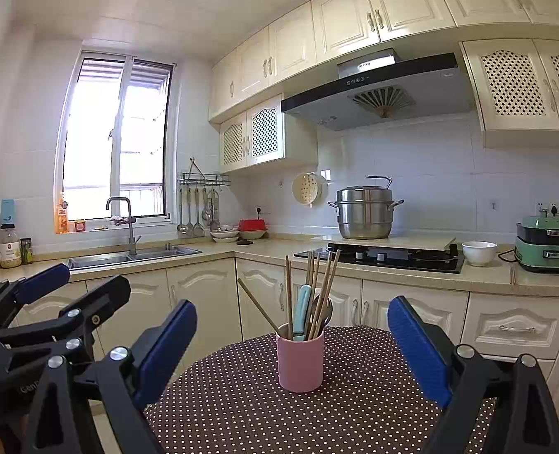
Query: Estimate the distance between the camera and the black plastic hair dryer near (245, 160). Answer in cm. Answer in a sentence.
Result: I don't see a black plastic hair dryer.
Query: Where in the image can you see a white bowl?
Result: (479, 252)
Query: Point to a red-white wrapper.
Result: This photo doesn't show any red-white wrapper.
